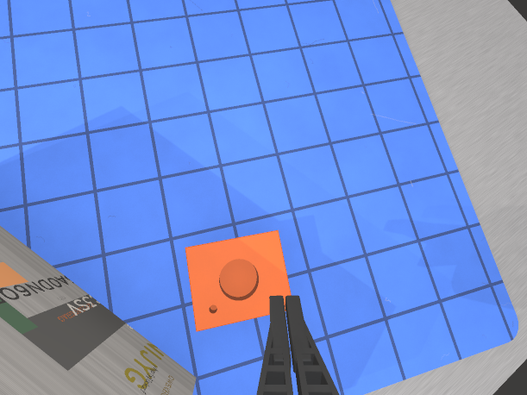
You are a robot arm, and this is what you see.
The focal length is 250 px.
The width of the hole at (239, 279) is 26 mm.
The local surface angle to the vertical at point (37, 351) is 0 deg.
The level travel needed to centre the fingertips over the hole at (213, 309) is 37 mm.
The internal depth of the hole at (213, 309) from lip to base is 8 mm.
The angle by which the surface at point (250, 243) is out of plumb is 90 deg.
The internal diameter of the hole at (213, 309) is 5 mm.
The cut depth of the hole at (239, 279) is 11 mm.
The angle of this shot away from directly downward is 13 deg.
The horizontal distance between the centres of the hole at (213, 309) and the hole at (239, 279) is 24 mm.
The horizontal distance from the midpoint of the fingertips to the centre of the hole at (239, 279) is 17 mm.
